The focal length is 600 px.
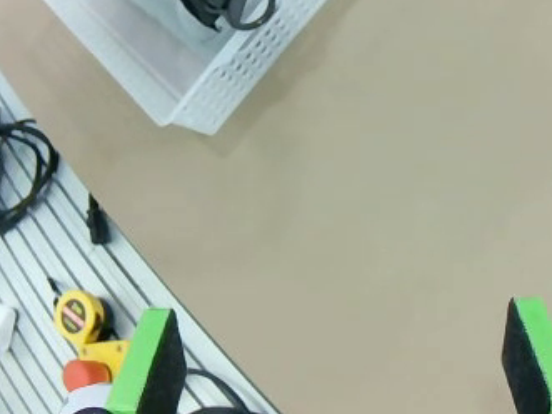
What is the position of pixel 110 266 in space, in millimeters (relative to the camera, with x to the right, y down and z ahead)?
(-196, 72, 702)

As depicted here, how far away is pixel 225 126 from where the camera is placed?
50.8 centimetres

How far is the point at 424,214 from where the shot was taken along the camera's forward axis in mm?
426

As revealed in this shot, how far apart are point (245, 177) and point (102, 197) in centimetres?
15.0

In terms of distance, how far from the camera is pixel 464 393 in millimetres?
393

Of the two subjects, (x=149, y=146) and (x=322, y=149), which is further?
(x=149, y=146)

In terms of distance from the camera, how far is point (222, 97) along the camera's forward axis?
477 mm

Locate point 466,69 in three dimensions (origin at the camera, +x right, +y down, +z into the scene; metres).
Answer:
(0.142, -0.102, 0.430)

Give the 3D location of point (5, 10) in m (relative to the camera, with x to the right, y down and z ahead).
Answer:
(-0.338, -0.231, 0.672)

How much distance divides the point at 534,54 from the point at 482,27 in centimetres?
4.6

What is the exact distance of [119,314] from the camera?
0.686 metres

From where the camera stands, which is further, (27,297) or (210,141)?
(27,297)

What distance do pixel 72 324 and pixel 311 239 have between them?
1.138ft

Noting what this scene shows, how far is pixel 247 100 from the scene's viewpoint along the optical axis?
0.503 meters

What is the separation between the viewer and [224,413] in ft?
1.950

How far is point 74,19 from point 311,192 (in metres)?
0.282

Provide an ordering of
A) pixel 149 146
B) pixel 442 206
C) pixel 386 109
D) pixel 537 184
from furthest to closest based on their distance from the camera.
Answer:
1. pixel 149 146
2. pixel 386 109
3. pixel 442 206
4. pixel 537 184

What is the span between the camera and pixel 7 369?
2.453ft

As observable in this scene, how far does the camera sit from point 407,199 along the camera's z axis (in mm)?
433

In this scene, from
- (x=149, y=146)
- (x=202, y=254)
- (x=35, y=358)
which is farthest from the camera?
(x=35, y=358)

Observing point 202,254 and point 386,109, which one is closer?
point 386,109

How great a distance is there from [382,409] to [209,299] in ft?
0.535
